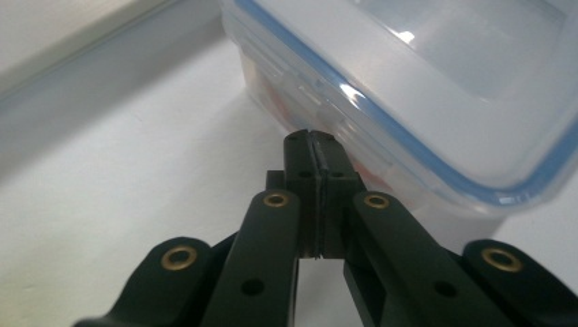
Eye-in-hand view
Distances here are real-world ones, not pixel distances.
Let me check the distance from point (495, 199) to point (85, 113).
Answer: about 0.211 metres
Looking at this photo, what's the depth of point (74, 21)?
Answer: about 0.156 metres
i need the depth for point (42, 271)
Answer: about 0.124 metres
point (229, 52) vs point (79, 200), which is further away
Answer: point (229, 52)
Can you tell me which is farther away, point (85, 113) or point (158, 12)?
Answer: point (158, 12)
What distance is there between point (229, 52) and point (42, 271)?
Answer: about 0.139 metres
